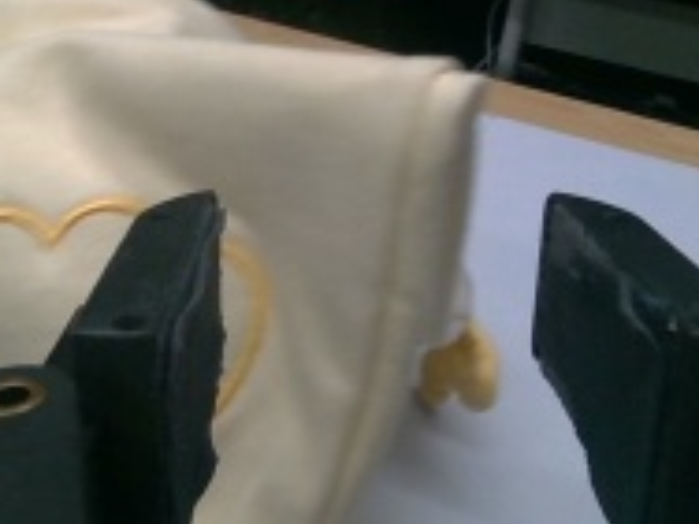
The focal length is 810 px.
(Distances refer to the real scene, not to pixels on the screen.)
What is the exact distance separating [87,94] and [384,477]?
5.49 inches

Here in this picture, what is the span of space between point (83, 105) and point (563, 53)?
5.745ft

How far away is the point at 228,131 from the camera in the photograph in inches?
6.42

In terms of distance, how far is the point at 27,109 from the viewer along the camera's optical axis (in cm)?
17.8

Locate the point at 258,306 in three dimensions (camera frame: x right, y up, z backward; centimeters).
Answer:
(-1.9, -0.9, -16.4)

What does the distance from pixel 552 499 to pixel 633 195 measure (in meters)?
0.198

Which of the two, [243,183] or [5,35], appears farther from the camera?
[5,35]

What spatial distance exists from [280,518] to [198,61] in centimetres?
9.4

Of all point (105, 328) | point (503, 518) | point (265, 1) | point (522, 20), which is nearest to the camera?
point (105, 328)

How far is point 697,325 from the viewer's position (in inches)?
2.91

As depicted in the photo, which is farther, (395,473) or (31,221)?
(395,473)

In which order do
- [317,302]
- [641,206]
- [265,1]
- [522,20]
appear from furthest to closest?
[265,1] → [522,20] → [641,206] → [317,302]

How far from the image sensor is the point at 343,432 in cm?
15.8

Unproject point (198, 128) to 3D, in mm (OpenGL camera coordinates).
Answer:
(-32, 28, -166)

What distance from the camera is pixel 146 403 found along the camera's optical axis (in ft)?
0.234

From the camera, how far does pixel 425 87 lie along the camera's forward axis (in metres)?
0.138

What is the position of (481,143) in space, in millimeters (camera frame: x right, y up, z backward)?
(68, 63, -424)

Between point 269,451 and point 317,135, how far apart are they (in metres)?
0.063

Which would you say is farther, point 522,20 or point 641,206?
point 522,20

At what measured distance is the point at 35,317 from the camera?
6.62 inches

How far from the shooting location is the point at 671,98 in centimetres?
204.0

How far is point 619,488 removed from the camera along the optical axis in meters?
0.084
